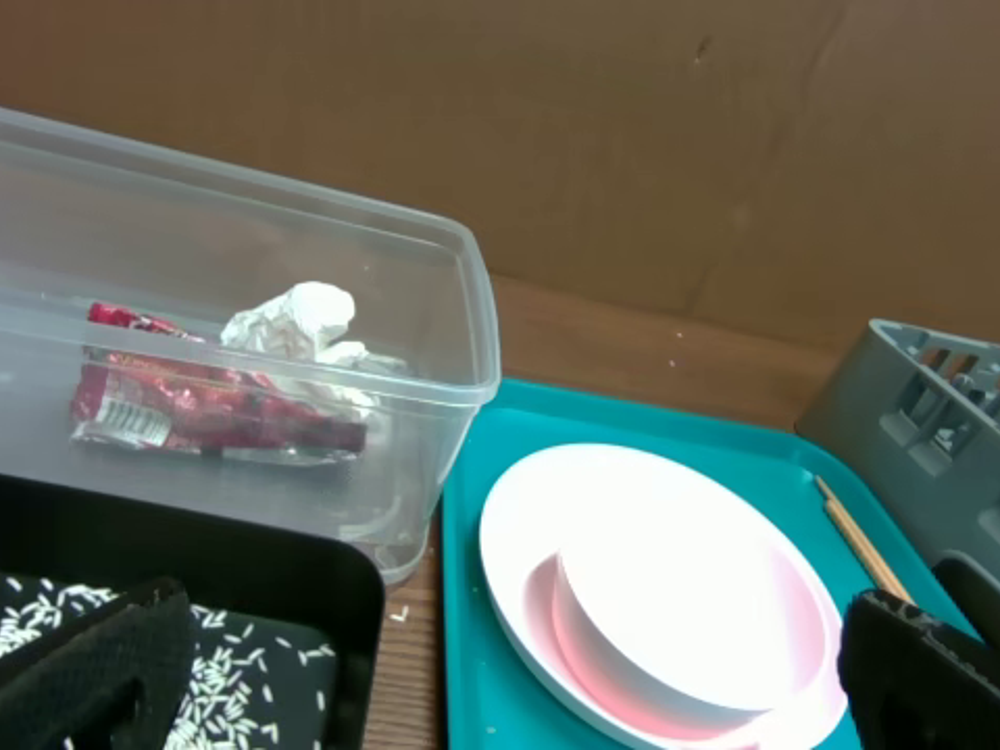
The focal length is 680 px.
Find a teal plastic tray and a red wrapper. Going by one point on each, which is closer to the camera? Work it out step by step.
Teal plastic tray: at (507, 715), depth ≈ 26.5 cm
Red wrapper: at (169, 405), depth ≈ 23.5 cm
Depths: 23.5 < 26.5
Closer to the camera: red wrapper
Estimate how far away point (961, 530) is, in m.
0.415
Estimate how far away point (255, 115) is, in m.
0.532
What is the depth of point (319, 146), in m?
0.551
